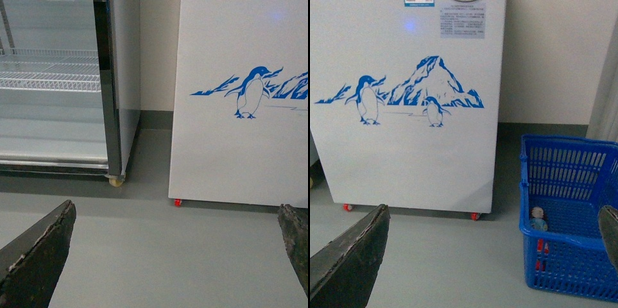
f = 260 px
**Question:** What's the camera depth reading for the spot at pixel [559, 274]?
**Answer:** Roughly 61.2 cm from the viewpoint.

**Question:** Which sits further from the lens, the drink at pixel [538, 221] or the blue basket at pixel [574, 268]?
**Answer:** Probably the drink.

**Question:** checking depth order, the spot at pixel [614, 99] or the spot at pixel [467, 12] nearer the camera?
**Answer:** That would be the spot at pixel [467, 12].

